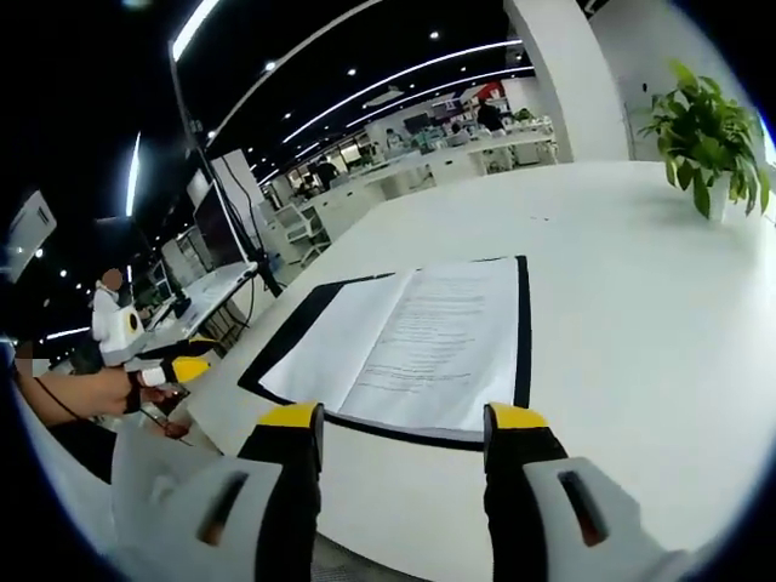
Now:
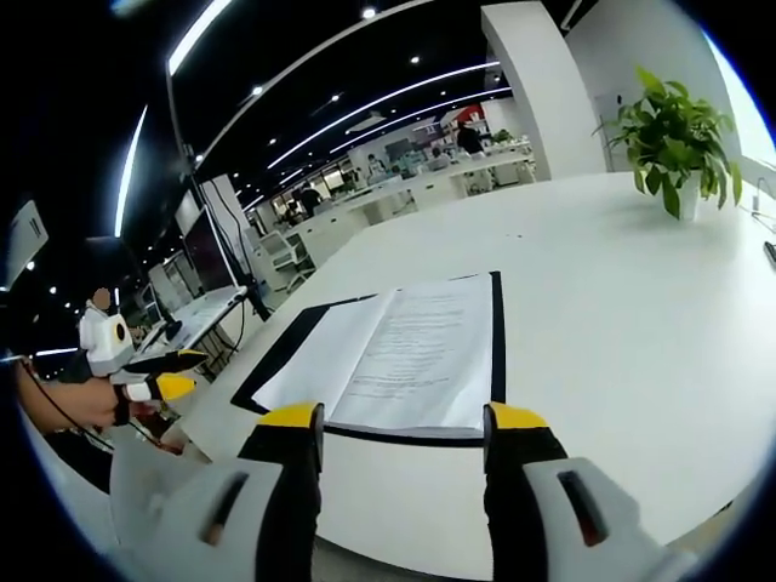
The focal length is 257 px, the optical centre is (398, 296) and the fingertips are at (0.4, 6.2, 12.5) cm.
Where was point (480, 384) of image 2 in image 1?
[504, 383]
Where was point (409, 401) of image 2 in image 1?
[425, 397]
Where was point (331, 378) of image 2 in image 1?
[343, 365]
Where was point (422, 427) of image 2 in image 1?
[440, 428]
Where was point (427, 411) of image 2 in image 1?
[445, 410]
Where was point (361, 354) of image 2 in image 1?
[376, 340]
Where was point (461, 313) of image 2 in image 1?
[484, 299]
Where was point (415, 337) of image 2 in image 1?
[434, 324]
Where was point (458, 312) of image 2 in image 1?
[481, 298]
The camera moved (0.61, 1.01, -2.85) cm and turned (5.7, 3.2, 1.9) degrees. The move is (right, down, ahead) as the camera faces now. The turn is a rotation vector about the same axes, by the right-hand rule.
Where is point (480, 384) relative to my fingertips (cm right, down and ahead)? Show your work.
In image 1: (504, 383)
Lens distortion: small
With the camera's turn undone = (504, 383) rotated by (-5.7, -3.2, -1.9) degrees = (495, 407)
Shift in y = 407 − 384 = 23 px
Pixels from centre = 407 − 296 = 111 px
Depth = (focal length × move down − pixels from centre × move ahead) / shift = (257 × 1.01 − 111 × (-2.85)) / 23 = (259.57 − (-316.35)) / 23 = 575.92 / 23 = 25.0 cm
Right of the camera ≈ 8.7 cm
Down from the camera ≈ 9.3 cm
From the fingertips = (right, down, depth) − fingertips = (8.7, 9.3, 25.0) − (0.4, 6.2, 12.5) = (8.3, 3.1, 12.5) cm
Would the fingertips close on that exact spot? no
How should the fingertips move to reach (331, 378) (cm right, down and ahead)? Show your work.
In image 1: (343, 365)
Lens distortion: too large to triangulate
Estimated depth ≈ 35.2 cm
Right of the camera ≈ -9.7 cm
Down from the camera ≈ 12.0 cm
From the fingertips = (right, down, depth) − fingertips = (-9.7, 12.0, 35.2) − (0.4, 6.2, 12.5) = (-10.1, 5.8, 22.7) cm
Would the fingertips close on that exact spot? no
